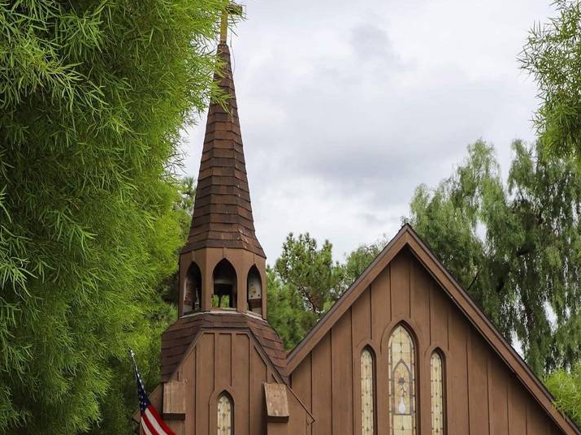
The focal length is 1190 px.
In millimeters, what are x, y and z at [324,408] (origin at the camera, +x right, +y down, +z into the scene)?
(549, 3076, 19093)

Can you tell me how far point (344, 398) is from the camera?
19201 mm

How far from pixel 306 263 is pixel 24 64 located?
33806 mm

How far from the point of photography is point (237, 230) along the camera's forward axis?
19.1m

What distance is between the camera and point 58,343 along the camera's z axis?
15.9 m

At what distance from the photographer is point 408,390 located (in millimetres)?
19536

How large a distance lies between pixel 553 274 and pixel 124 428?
16.0 m

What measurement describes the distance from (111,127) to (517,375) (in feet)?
32.9

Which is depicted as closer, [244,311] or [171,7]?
[171,7]

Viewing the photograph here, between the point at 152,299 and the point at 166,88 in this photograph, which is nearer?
the point at 166,88

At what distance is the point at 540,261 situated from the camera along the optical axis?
37621 mm

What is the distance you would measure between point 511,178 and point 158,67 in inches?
1065

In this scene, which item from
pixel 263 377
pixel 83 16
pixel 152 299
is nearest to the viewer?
pixel 83 16

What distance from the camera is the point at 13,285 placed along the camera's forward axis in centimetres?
1196

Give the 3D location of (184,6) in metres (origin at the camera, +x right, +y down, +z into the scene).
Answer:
(-1.15, -2.29, 12.91)

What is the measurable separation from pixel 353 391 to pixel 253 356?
1982 millimetres

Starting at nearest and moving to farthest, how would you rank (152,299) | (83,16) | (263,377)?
1. (83,16)
2. (263,377)
3. (152,299)

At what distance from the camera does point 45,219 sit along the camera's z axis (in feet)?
41.6

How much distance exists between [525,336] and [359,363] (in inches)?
768

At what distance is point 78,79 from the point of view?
11.8 meters

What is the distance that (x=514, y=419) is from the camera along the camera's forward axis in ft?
65.3

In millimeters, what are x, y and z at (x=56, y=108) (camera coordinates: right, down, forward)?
(-2399, -1120, 12211)
